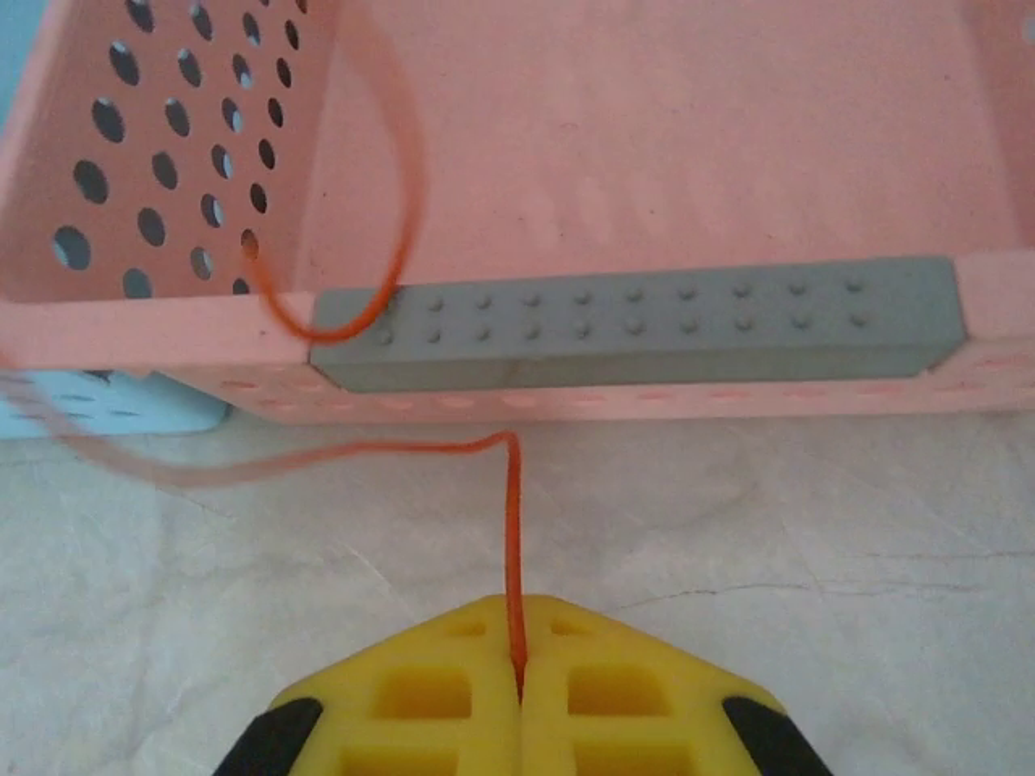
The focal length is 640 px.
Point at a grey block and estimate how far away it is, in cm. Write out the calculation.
Pixel: (875, 316)
Edges: (312, 350), (961, 314)
Apparent span = sqrt((961 - 312)**2 + (350 - 314)**2) = 650 px
Real span ~ 7.9 cm
Distance from the camera = focal length * real span / apparent span = 640 * 7.9 / 650 = 7.8 cm
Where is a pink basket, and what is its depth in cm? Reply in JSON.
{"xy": [612, 136], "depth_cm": 18.4}
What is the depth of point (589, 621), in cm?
8.1
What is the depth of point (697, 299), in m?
0.077
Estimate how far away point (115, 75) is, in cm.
12.9
